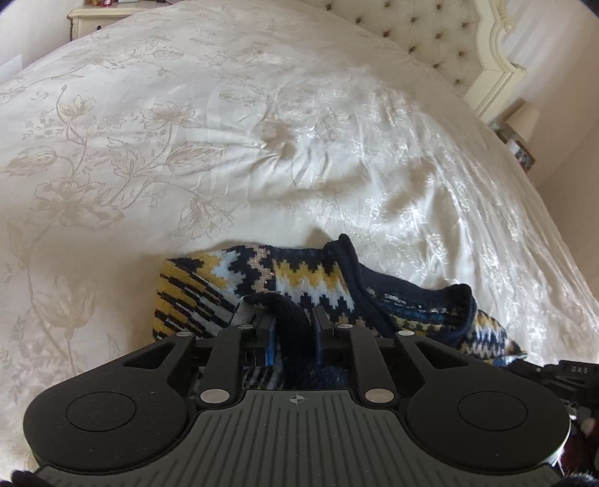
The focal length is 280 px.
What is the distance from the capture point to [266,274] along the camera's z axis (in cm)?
21.4

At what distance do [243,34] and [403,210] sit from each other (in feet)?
2.05

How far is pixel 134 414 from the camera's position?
1.94 inches

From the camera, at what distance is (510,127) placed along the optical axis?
1.32 m

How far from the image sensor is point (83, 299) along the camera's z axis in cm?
15.1

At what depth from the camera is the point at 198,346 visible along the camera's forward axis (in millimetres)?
89

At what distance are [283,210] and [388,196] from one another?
17.8 cm

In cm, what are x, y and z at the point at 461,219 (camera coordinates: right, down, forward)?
(28.3, -5.5, 41.8)

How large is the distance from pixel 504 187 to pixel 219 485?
1038mm

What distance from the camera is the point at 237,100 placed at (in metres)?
0.36

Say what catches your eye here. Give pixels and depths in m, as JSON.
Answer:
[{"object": "small knitted jumper", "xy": [300, 277], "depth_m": 0.229}]

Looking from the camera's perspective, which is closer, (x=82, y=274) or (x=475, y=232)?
(x=82, y=274)

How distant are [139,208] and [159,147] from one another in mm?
86

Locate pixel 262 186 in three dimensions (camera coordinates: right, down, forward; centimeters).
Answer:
(-3.5, -6.6, 27.8)

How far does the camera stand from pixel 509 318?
33.9cm

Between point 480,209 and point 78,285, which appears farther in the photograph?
point 480,209

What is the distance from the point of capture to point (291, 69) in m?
0.52

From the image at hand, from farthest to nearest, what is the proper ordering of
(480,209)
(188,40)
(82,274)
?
(480,209) → (188,40) → (82,274)
